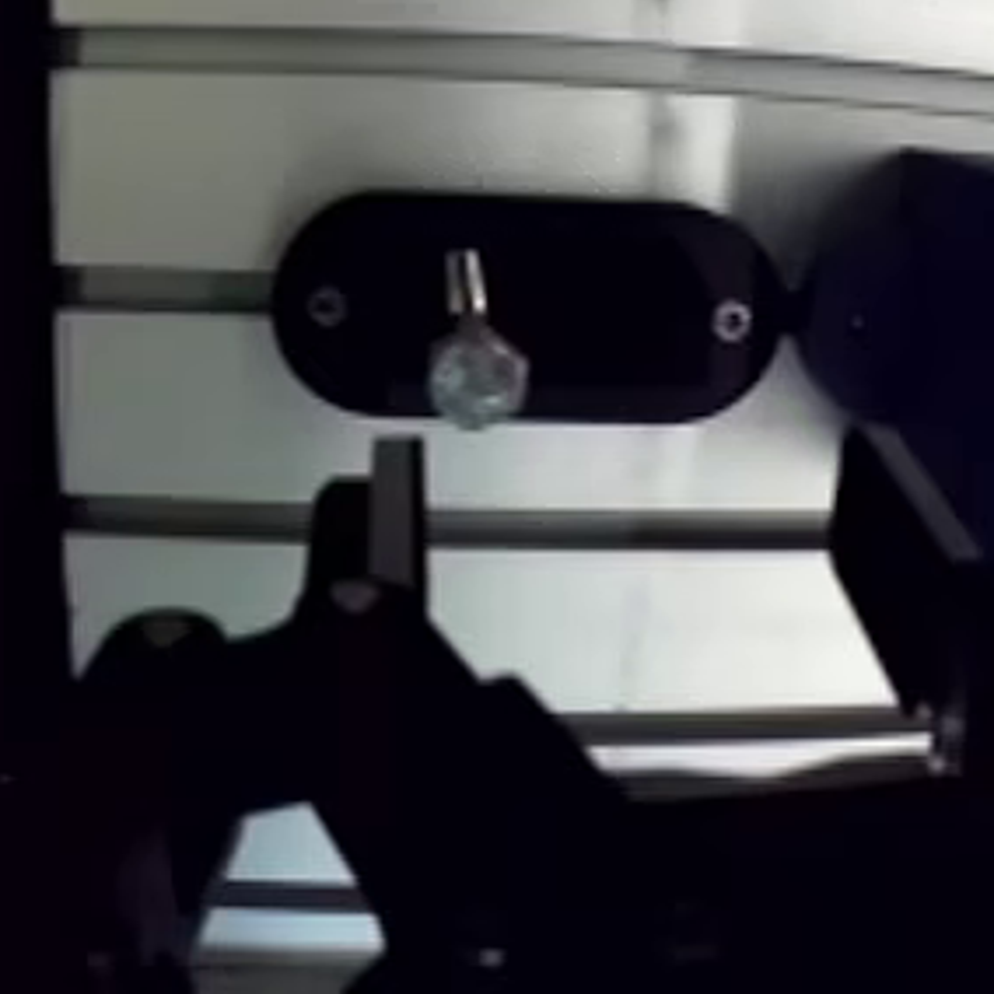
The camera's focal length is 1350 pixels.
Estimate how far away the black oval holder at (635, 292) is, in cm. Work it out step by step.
Physical size ≈ 10.6 cm
Edge pixels: (271, 299), (788, 318)
Size in the image = sqrt((788 - 271)^2 + (318 - 299)^2) = 517 px
Depth = focal length * physical size / size in the image = 1350 * 10.6 / 517 = 27.7 cm
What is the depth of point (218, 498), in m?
0.285
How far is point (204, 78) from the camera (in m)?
0.265
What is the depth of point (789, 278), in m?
0.278
